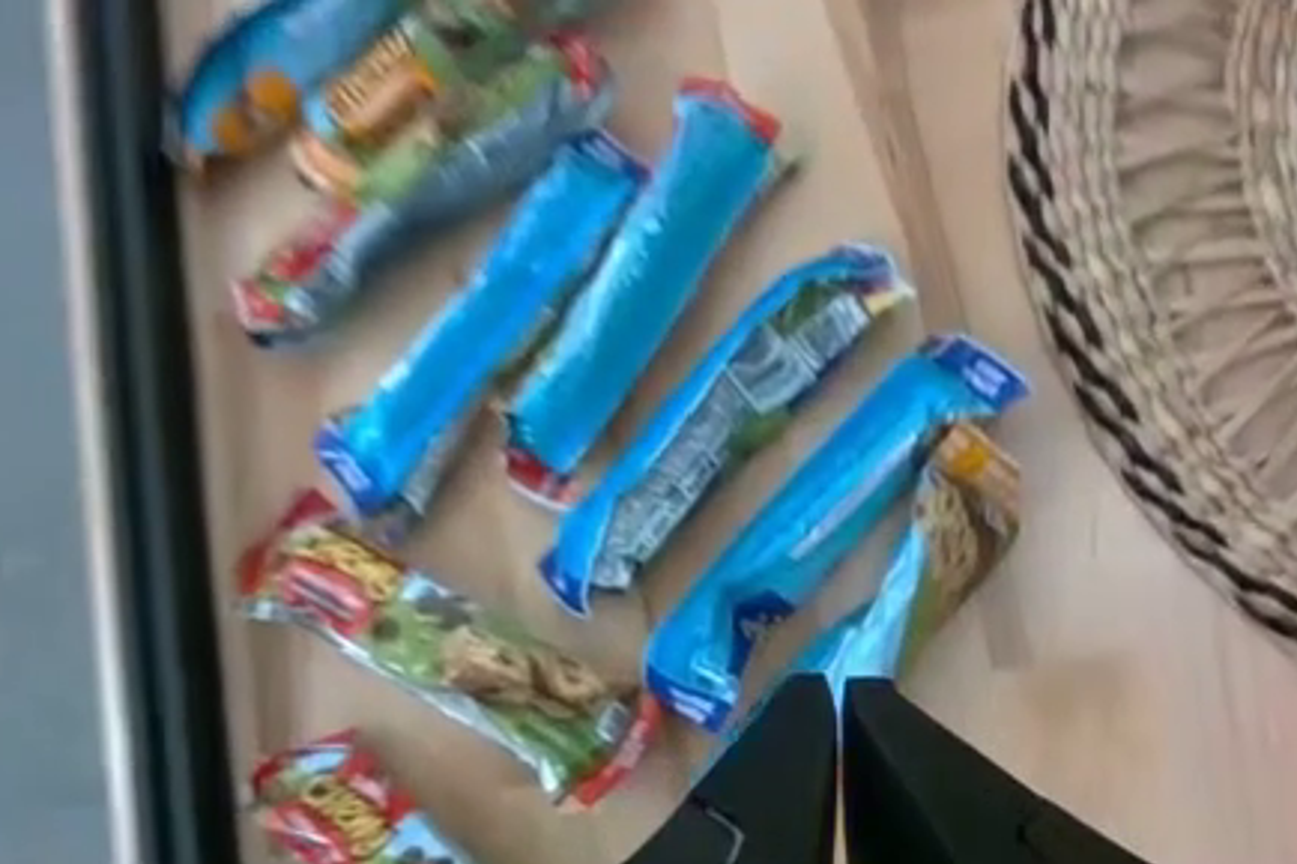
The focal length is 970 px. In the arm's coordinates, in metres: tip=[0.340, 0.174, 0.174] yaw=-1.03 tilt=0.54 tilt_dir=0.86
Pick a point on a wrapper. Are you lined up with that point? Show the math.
Wrapper: at (954, 384)
Where the gripper would land: (898, 710)
Error right in the image ~ 0.019 m
Error up in the image ~ 0.086 m
Image right, in the arm's axes = (cos(yaw), sin(yaw)) = (cos(-1.03), sin(-1.03)) = (0.515, -0.857)
Image up, in the arm's axes = (-sin(yaw), cos(yaw)) = (0.857, 0.515)
Move = error right * image right + error up * image up = 0.019 * (0.515, -0.857) + 0.086 * (0.857, 0.515) = (0.083, 0.028) m
New position = tip + move = (0.340, 0.174) + (0.083, 0.028) = (0.423, 0.202) m
Distance to move = sqrt(0.083**2 + 0.028**2) = 0.088 m
Lined up (within 0.02 m)? 0.088 >= 0.02, so no
